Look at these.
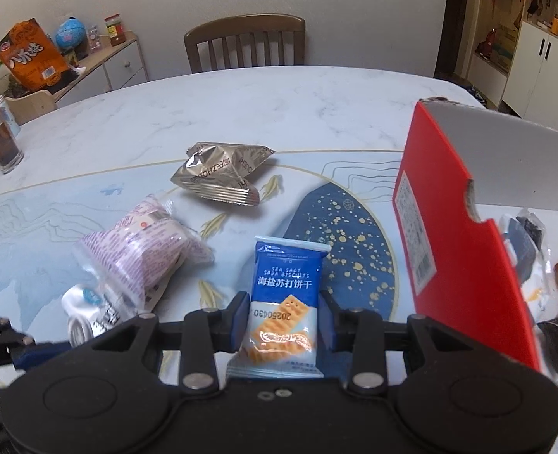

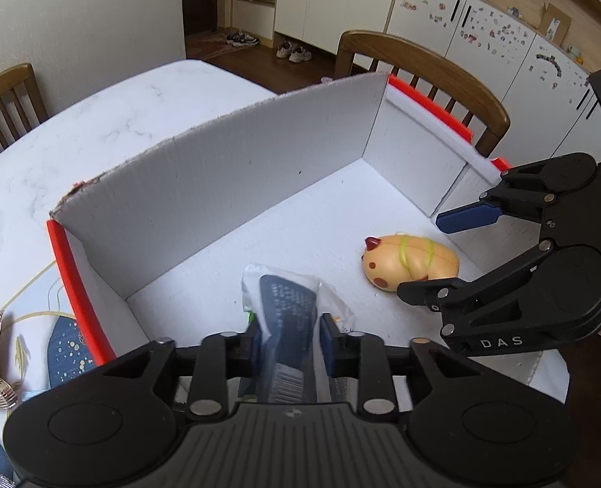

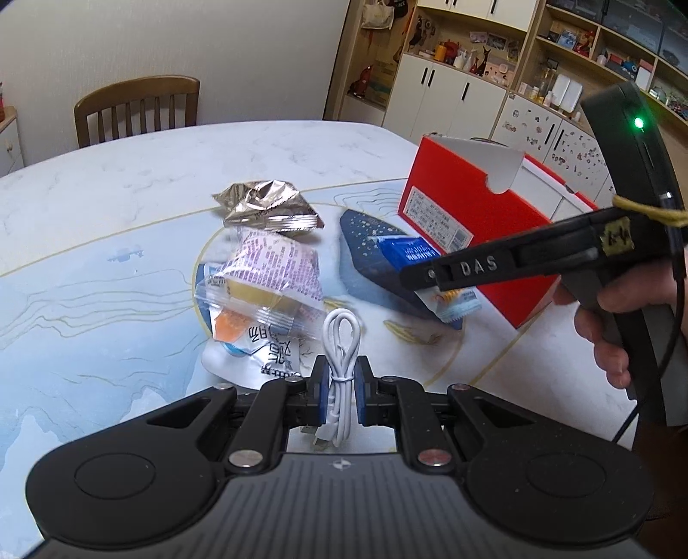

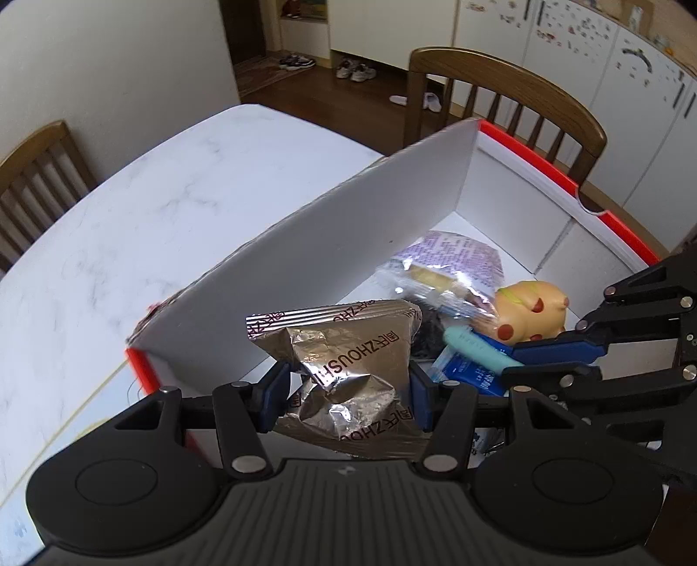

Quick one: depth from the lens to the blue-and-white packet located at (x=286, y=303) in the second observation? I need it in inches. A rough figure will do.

around 5 inches

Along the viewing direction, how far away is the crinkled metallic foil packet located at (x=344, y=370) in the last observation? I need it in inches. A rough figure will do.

around 5 inches

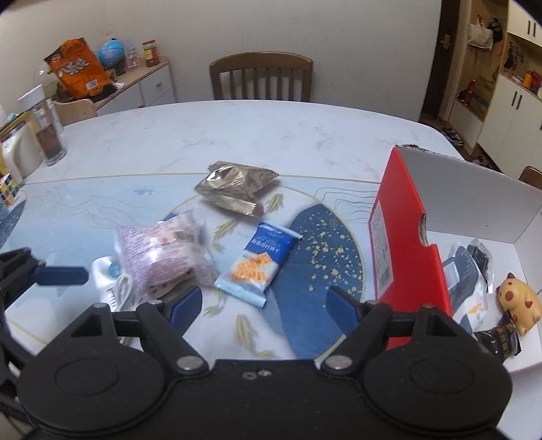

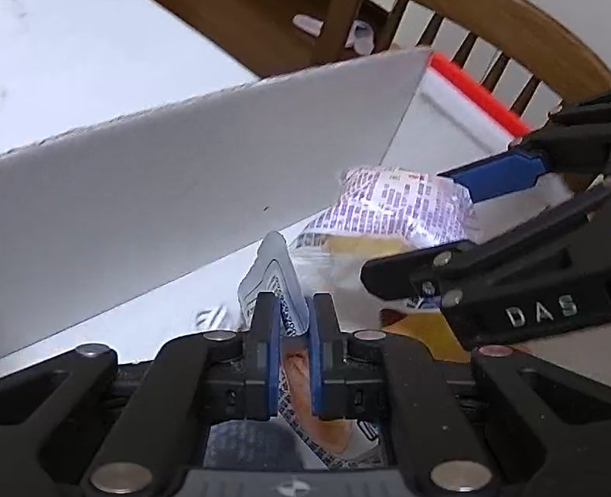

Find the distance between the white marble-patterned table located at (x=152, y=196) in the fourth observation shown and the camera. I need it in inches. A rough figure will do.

around 13 inches

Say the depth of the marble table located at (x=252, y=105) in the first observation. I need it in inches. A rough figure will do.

around 16 inches

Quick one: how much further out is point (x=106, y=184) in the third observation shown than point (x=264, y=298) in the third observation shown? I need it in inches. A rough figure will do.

around 5 inches

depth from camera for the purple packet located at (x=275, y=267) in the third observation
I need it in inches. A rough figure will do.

around 7 inches

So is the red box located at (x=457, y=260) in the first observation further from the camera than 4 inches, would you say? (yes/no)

yes

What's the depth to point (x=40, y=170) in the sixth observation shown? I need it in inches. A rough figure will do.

around 7 inches

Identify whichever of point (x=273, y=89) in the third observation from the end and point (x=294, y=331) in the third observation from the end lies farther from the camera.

point (x=273, y=89) in the third observation from the end

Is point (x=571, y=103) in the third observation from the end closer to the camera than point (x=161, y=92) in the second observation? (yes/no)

no

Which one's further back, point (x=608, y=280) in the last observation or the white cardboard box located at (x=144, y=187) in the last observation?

the white cardboard box located at (x=144, y=187) in the last observation

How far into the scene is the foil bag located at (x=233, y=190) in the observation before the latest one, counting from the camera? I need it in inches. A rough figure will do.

around 11 inches

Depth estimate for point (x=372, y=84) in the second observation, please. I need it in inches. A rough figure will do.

around 9 inches

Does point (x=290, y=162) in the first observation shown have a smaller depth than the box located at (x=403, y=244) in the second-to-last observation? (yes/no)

no

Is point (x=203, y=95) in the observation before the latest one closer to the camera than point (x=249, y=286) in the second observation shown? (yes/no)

no

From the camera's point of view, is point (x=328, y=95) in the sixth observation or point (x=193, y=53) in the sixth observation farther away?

point (x=193, y=53) in the sixth observation

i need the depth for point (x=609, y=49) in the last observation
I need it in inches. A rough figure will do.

around 59 inches

